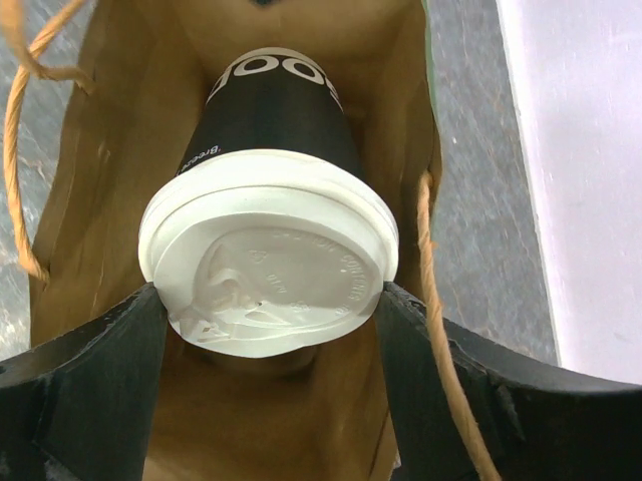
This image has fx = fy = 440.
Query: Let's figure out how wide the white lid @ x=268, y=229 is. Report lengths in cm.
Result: Looks like 7.7 centimeters.
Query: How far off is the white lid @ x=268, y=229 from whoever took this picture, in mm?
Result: That's 123 millimeters.
